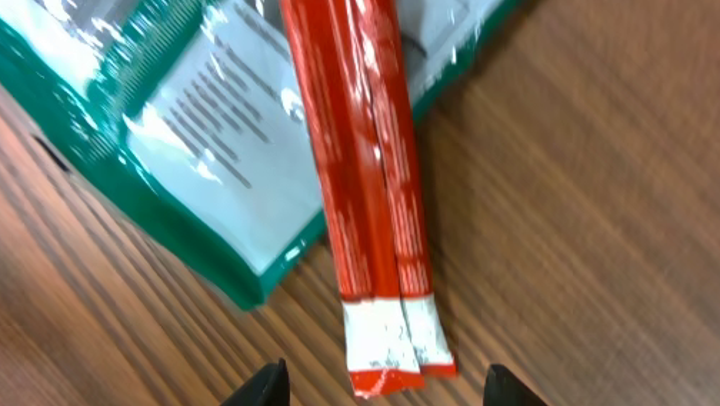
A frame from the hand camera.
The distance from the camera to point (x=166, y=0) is 13.9 cm.
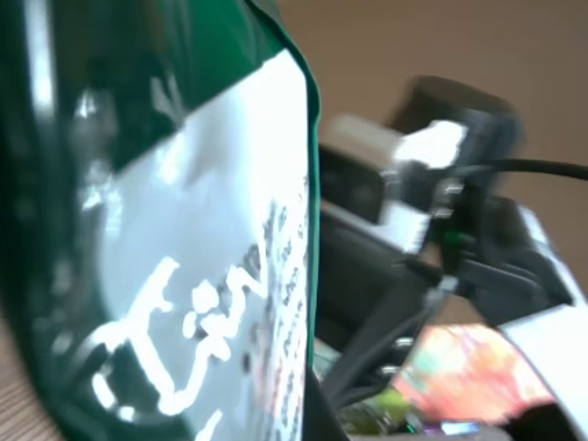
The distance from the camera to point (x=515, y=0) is 91.6 cm.
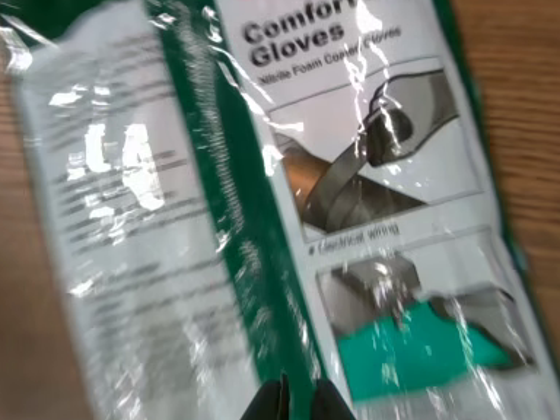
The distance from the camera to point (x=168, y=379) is 14.8 cm.
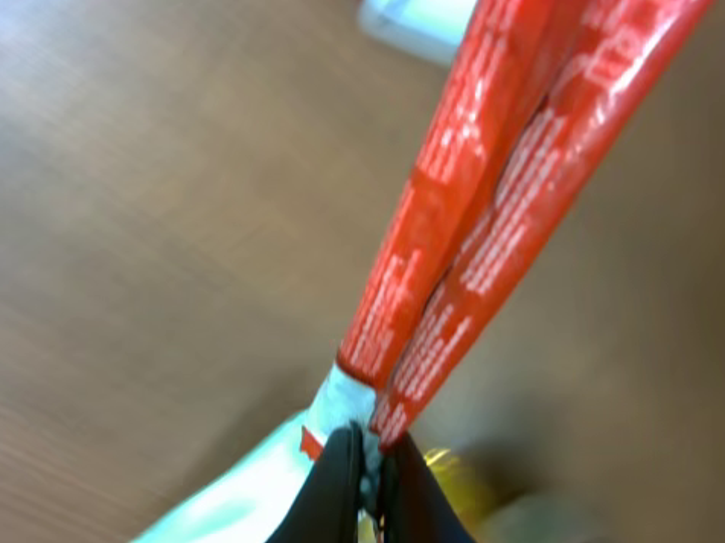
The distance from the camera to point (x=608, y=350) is 35.9 cm.
